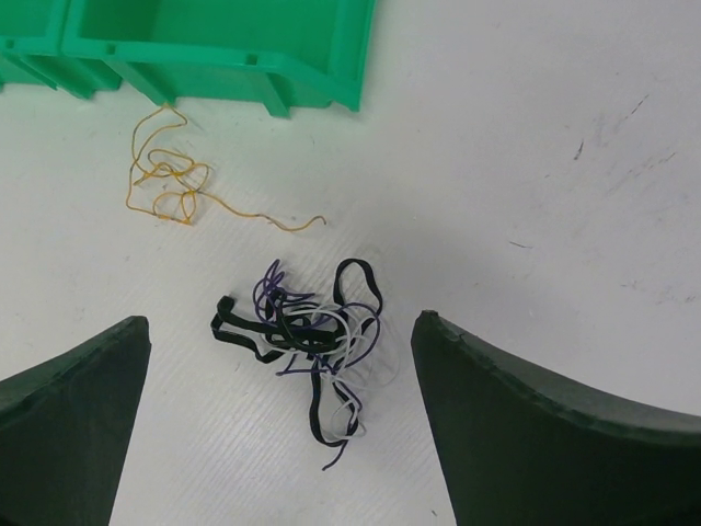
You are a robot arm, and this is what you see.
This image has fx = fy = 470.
[request] How much do the fingers need to go left or right to get in line with the tray at (148,44)?
[reply] 3.0 in left.
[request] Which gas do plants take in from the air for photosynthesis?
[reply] Carbon dioxide
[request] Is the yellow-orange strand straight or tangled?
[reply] Tangled
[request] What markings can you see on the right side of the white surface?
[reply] There are a few small dark scratches or scuff marks on it.
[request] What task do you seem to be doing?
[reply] I seem to be about to pick up a tangle of cords from between my gripper fingers, perhaps to sort or untangle them.
